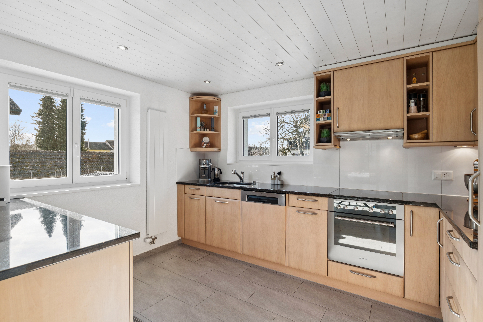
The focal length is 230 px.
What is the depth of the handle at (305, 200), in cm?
227.2
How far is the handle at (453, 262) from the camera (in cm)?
124.1
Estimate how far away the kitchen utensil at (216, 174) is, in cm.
337.0
